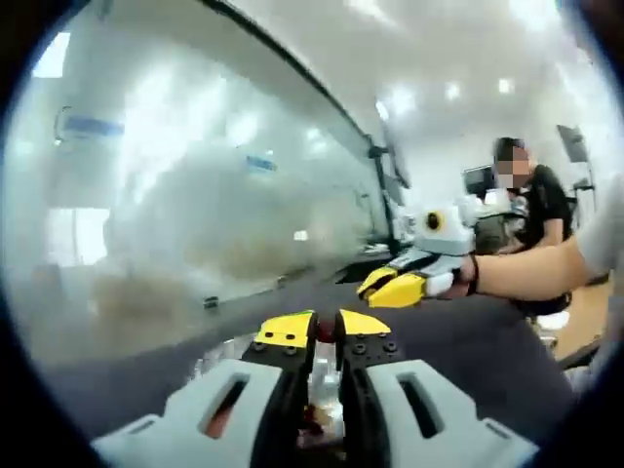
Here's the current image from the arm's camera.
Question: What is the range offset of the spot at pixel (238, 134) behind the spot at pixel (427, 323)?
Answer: 0.313m

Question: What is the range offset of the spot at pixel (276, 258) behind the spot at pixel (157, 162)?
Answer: 0.392m

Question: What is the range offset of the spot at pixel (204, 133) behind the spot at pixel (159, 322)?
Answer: 0.190m

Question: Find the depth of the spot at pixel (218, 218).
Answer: 0.587m

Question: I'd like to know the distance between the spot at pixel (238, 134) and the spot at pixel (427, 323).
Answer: 0.842m

